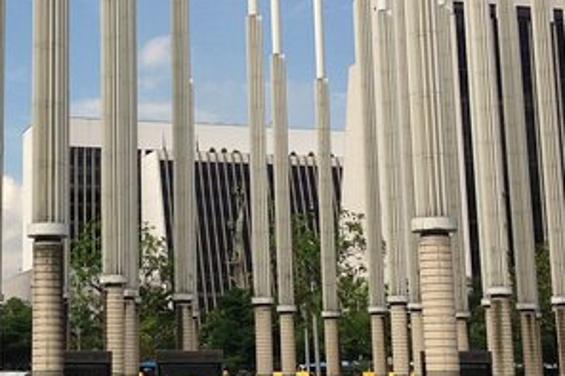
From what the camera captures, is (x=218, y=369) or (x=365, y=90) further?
(x=365, y=90)

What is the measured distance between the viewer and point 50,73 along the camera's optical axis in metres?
21.1

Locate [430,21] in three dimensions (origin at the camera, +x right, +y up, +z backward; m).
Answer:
(2.44, 2.76, -21.10)

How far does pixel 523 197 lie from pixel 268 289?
349 inches

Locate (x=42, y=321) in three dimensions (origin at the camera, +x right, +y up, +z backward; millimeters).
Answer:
(-3854, -2166, -20127)

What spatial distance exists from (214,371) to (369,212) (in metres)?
24.6

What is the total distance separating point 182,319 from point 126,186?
6837mm

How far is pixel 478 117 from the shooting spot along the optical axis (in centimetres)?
4093

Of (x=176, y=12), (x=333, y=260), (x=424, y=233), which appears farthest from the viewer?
(x=333, y=260)

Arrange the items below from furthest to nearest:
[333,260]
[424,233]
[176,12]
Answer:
1. [333,260]
2. [176,12]
3. [424,233]

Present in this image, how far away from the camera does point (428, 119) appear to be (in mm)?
20657

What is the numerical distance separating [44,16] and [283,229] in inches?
918

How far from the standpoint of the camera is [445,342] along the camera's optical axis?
19536mm

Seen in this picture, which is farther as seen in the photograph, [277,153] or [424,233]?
[277,153]

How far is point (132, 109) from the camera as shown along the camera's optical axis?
3426 centimetres

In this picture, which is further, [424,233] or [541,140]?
[541,140]

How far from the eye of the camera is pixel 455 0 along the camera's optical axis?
78.9 meters

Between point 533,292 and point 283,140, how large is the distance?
31.0 feet

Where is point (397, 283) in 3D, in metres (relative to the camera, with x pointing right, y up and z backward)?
(3.93, -3.26, -44.54)

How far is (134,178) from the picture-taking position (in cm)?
3363

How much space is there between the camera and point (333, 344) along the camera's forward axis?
45.9 m

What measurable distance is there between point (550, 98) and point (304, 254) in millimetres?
27161

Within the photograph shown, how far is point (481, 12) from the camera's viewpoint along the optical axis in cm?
3942
